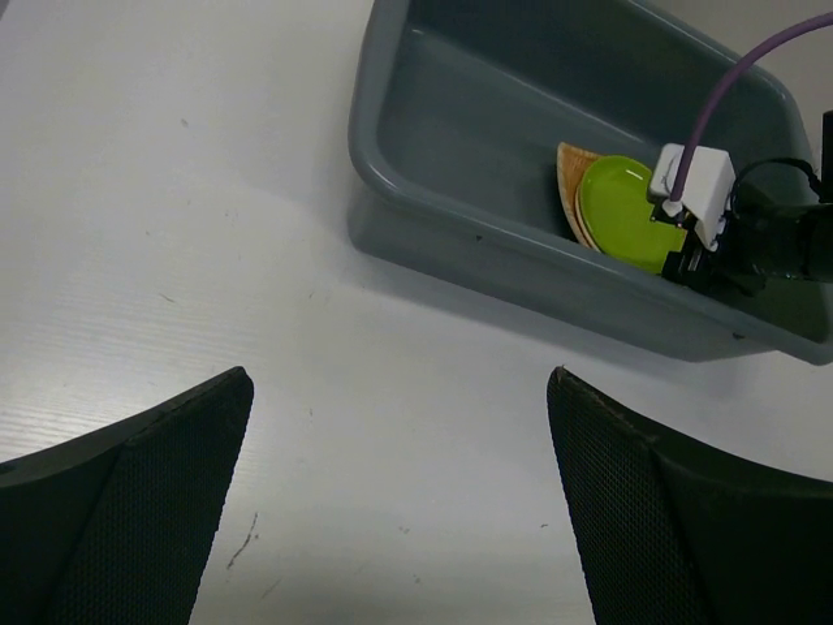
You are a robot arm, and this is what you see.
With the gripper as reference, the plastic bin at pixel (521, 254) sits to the right.
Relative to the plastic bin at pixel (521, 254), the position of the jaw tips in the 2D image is lower.
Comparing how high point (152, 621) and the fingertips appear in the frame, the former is lower.
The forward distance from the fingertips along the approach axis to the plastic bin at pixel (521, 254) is 21.2 centimetres.
